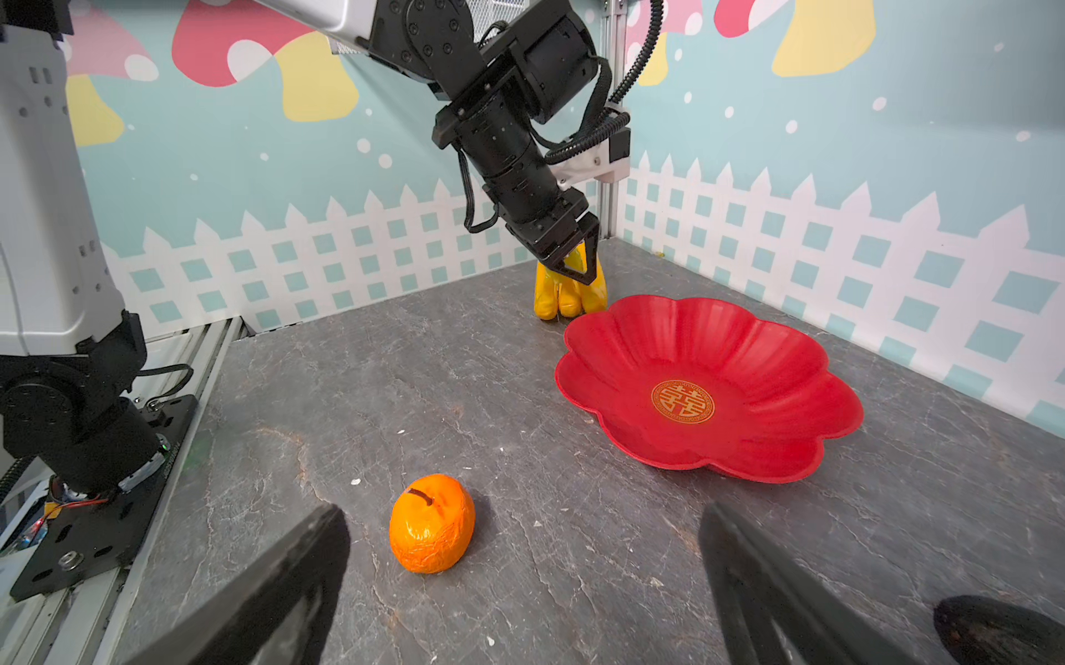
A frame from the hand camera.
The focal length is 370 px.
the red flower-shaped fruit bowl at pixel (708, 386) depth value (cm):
39.6
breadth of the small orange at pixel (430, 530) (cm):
5.7
